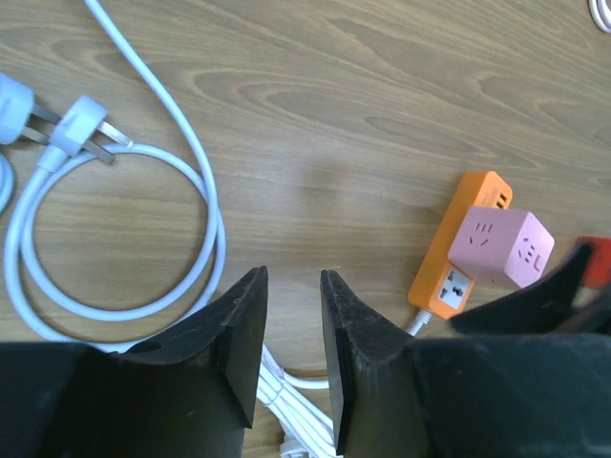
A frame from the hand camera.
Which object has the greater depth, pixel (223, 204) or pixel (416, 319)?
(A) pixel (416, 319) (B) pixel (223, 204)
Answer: A
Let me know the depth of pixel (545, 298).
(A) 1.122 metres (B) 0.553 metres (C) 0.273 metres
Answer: C
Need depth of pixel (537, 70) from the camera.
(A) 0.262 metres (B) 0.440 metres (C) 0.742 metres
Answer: B
